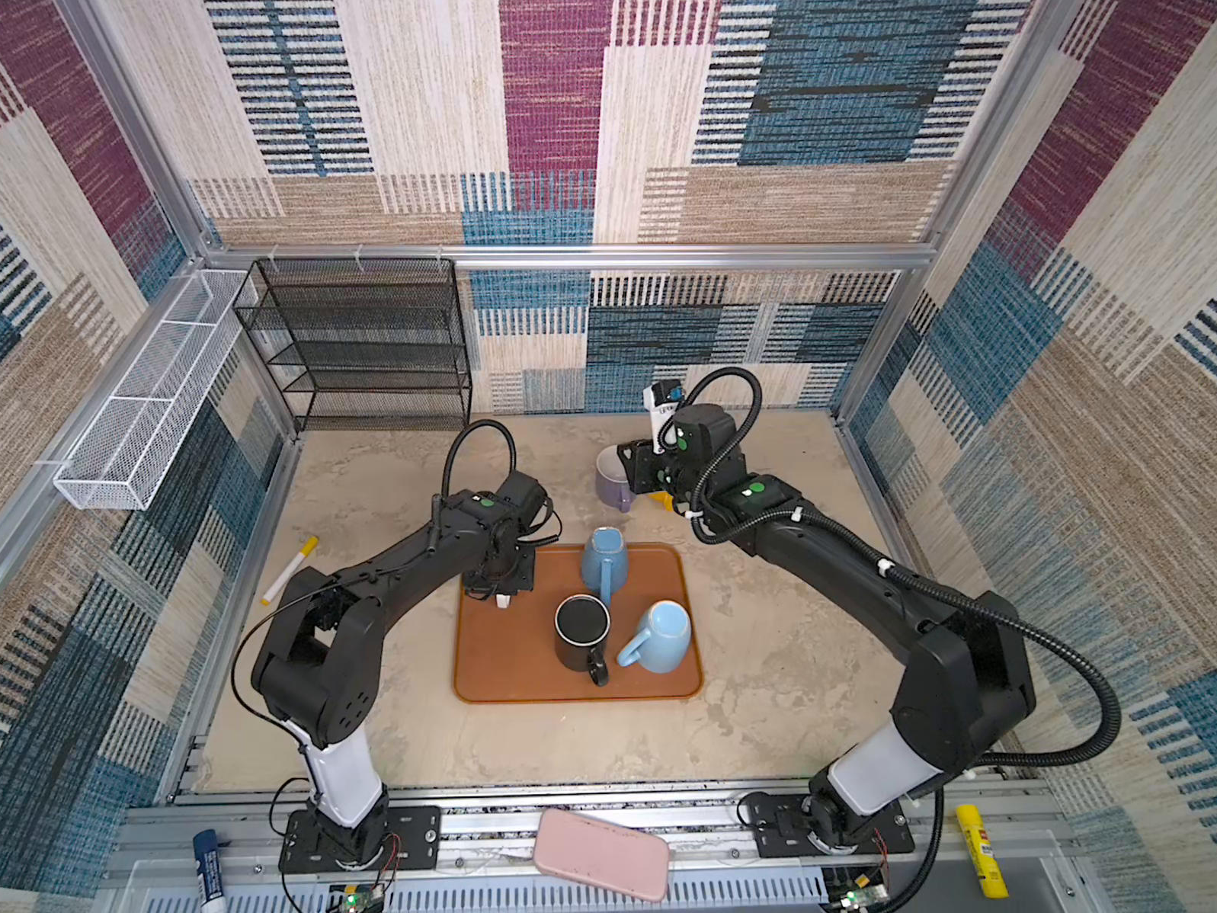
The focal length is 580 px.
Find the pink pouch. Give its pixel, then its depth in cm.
(578, 848), 72.3 cm
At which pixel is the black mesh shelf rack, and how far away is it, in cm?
(298, 314), 106.7 cm
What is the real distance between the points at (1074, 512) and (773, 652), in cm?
42.6
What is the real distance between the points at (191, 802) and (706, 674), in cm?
76.4
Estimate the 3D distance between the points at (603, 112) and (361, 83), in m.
0.33
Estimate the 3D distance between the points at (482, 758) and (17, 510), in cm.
62.6
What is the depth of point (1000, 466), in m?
0.85
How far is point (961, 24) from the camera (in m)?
0.74
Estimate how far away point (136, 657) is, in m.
0.80
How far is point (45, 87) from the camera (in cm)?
66.9
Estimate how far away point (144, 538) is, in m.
0.82
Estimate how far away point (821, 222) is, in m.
0.95
